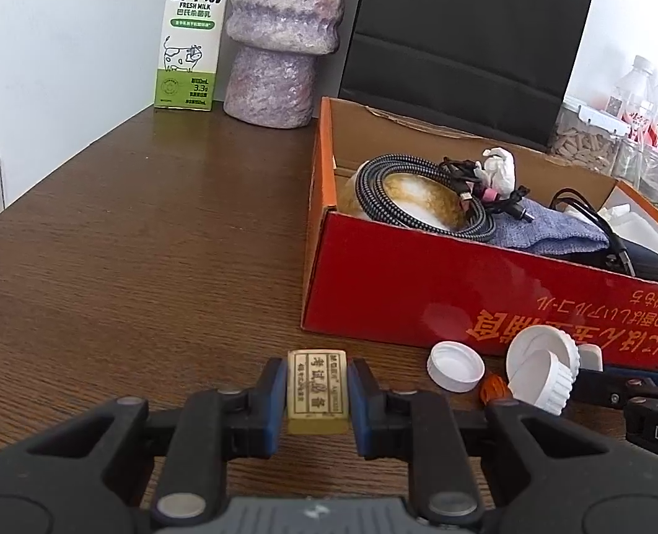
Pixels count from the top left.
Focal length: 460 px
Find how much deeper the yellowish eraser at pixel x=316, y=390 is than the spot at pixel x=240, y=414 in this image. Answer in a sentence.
Behind the spot at pixel x=240, y=414, at a greater camera distance, sits the yellowish eraser at pixel x=316, y=390, by 3.2 cm.
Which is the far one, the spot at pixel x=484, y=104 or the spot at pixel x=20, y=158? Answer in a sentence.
Given the spot at pixel x=484, y=104 and the spot at pixel x=20, y=158, the farther one from the lens is the spot at pixel x=20, y=158.
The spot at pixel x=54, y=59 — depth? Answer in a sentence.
From the lens, the spot at pixel x=54, y=59 is about 57.1 cm away.
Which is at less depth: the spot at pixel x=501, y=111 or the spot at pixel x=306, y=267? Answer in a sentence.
Looking at the spot at pixel x=501, y=111 and the spot at pixel x=306, y=267, the camera sits closer to the spot at pixel x=306, y=267.
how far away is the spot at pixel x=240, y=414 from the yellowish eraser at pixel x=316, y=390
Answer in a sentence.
The vector from the yellowish eraser at pixel x=316, y=390 to the spot at pixel x=240, y=414 has a length of 3.6 cm.
